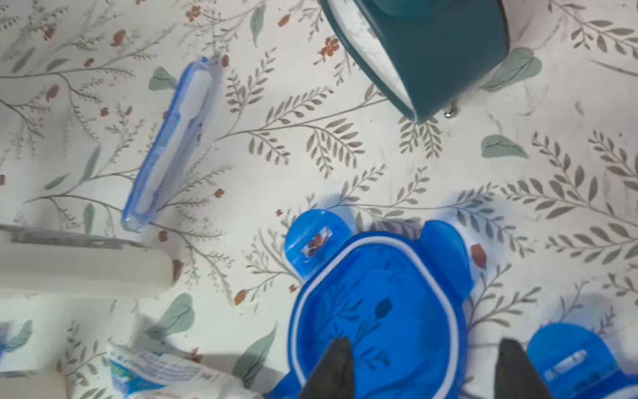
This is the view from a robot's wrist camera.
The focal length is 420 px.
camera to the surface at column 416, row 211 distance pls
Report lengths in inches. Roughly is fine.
8 in
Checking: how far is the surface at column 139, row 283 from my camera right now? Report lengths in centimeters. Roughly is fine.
27 cm
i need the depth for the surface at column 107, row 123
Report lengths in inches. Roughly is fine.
14 in
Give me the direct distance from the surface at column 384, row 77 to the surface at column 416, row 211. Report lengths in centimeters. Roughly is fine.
7 cm
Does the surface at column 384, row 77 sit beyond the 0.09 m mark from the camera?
yes
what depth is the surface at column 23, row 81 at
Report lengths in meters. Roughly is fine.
0.45 m
